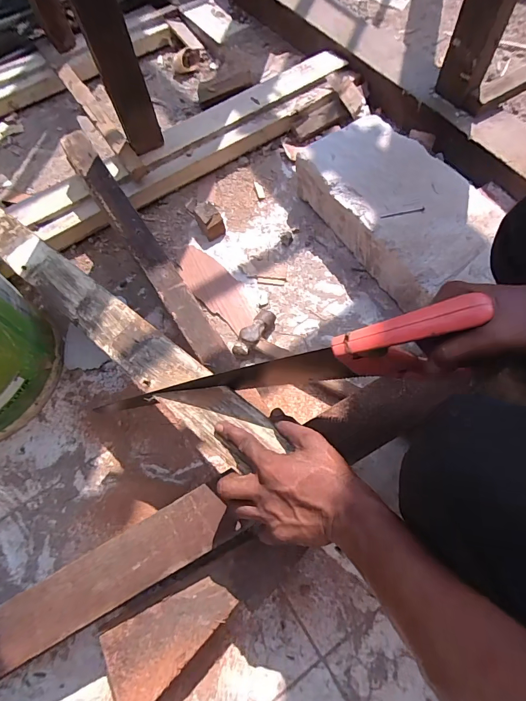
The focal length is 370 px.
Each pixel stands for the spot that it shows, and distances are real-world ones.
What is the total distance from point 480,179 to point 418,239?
236mm

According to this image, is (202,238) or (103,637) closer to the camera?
(103,637)

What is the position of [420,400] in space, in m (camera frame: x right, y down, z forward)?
(0.188, 0.060, 0.444)

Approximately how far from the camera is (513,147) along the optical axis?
672 mm

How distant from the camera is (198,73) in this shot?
1.017m

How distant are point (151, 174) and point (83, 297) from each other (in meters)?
0.352

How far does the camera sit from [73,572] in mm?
431

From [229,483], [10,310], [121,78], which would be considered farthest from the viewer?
[121,78]

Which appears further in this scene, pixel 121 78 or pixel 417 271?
pixel 121 78

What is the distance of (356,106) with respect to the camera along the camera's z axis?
79.0 centimetres

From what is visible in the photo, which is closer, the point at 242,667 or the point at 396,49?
the point at 242,667

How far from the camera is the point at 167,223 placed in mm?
767

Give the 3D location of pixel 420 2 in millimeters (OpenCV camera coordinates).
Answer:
(429, -946, 1015)

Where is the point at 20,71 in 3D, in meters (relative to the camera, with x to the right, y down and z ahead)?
(-0.649, -0.745, 0.997)

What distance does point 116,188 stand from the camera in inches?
25.64

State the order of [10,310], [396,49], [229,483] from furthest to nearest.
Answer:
[396,49] → [10,310] → [229,483]

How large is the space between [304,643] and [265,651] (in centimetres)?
5.0

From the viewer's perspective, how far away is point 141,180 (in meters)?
0.745

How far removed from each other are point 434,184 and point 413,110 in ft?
0.776

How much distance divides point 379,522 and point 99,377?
512 mm

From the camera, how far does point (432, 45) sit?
953 mm

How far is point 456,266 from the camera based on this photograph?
1.860 ft

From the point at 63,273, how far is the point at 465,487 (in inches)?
22.43
